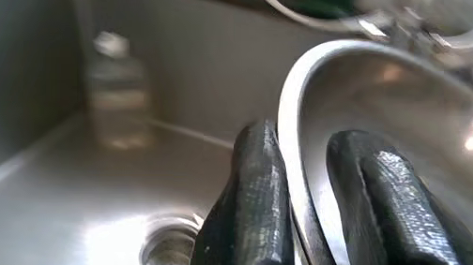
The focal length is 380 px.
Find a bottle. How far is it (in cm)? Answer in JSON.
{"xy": [118, 92], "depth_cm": 50.9}
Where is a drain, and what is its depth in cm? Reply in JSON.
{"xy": [160, 263], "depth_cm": 44.2}
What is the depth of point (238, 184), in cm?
6.9
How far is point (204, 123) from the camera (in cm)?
57.6
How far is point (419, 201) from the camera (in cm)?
6.4
